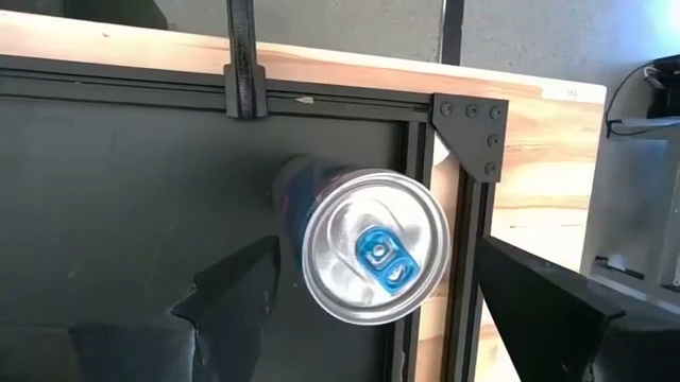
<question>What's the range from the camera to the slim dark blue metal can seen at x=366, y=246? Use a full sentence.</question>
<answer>The z-distance from the camera to the slim dark blue metal can seen at x=366, y=246 is 10.8 cm.</answer>
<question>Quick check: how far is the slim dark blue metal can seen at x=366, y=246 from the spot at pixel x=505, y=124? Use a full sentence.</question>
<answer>Going straight from the slim dark blue metal can seen at x=366, y=246 to the spot at pixel x=505, y=124 covers 18.7 cm.</answer>
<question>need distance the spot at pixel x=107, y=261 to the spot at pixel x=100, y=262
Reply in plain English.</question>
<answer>Straight-line distance, the spot at pixel x=107, y=261 to the spot at pixel x=100, y=262: 0.4 cm.</answer>
